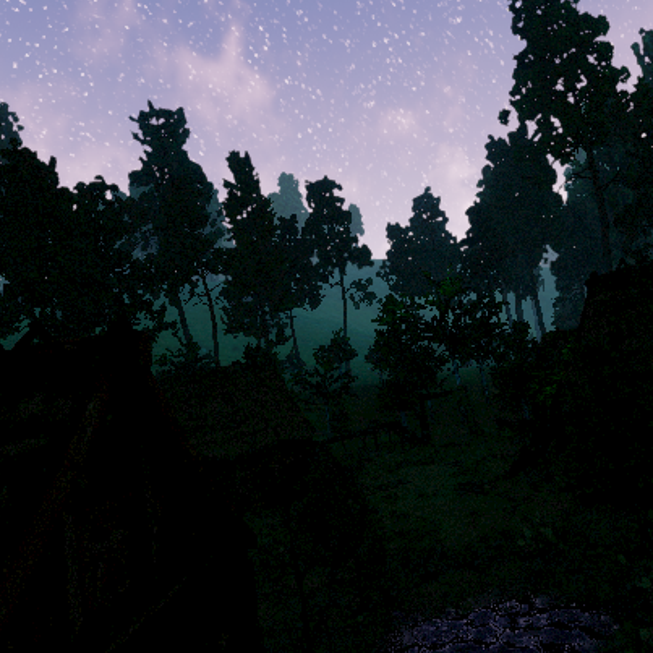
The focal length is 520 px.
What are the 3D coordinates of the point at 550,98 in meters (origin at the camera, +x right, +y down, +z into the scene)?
(30.22, -30.90, 65.59)

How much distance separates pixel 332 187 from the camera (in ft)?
252

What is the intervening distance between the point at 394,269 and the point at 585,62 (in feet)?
123

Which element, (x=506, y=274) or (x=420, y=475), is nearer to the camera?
(x=420, y=475)

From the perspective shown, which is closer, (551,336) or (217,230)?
(551,336)

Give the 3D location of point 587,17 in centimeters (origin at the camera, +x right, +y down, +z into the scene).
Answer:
(3358, -3990, 6158)

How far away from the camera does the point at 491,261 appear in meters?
74.2

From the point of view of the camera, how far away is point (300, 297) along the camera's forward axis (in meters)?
76.7

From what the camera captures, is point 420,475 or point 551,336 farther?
point 551,336

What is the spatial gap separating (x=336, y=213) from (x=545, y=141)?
1169 inches

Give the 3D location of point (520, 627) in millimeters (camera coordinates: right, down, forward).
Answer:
(5096, 7788, 13316)

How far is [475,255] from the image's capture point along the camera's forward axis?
7204 cm

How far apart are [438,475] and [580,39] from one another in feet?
206

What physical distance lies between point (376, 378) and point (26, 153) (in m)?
49.8

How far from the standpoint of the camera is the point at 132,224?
7087 centimetres

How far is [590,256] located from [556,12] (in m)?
34.3

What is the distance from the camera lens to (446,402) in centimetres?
5965

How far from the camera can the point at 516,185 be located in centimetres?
7492

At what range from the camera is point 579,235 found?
7433 cm

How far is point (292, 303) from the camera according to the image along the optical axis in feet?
225

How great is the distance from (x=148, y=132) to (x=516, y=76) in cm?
5289

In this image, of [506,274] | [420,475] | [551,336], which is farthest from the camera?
[506,274]

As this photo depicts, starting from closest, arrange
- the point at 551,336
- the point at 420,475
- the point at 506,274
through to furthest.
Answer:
the point at 420,475 → the point at 551,336 → the point at 506,274
